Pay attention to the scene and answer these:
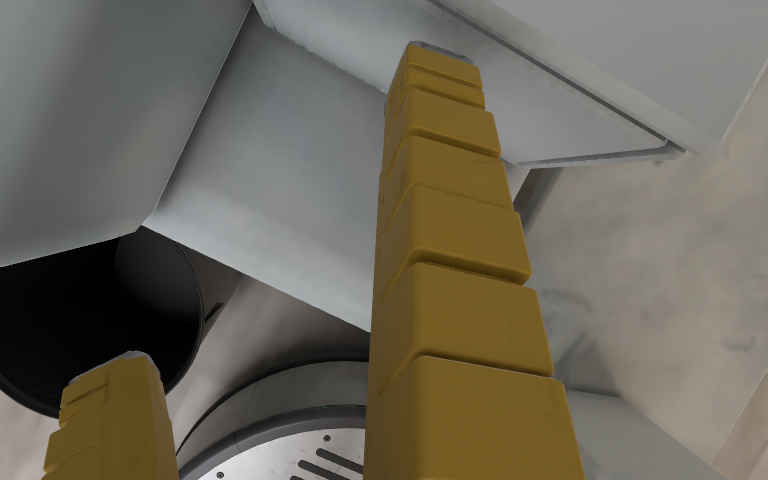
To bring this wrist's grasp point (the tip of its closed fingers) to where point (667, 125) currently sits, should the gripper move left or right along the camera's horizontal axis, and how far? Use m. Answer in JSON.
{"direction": "right", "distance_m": 0.073}

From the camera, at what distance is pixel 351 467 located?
1.784ft

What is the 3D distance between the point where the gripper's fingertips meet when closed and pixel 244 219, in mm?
87

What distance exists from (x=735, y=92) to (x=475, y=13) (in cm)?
5.9

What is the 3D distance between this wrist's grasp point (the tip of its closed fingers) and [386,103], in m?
0.066

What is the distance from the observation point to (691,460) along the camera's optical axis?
8.51 inches

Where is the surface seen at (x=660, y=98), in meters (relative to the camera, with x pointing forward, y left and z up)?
(0.096, -0.058, 0.030)

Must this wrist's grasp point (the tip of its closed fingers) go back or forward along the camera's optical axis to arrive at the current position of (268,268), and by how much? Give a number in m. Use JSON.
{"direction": "forward", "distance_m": 0.075}

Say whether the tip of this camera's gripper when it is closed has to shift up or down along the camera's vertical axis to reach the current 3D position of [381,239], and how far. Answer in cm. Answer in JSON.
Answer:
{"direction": "up", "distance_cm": 2.3}

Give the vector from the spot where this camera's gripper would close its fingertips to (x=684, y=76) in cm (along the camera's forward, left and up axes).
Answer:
(-4.3, -7.5, 5.7)

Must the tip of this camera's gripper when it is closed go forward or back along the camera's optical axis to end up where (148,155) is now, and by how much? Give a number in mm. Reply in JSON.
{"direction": "forward", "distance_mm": 19}

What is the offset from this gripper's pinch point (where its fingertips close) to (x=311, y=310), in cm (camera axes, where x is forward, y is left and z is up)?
(63.0, 11.1, -9.6)

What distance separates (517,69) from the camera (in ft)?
0.350

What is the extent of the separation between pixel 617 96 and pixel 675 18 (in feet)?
0.061

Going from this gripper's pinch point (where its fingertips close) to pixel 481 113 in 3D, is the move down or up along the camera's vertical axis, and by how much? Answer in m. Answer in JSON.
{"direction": "up", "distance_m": 0.046}

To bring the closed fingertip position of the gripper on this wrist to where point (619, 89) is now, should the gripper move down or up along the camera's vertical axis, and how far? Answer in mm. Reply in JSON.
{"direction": "up", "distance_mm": 55}

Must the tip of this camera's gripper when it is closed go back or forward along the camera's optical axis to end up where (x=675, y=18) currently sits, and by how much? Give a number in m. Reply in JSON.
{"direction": "back", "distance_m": 0.045}

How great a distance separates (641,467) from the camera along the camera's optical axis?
0.655 ft

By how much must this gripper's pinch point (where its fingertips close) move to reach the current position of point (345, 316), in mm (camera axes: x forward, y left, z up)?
(89, 8, -15)

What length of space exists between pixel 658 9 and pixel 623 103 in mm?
19
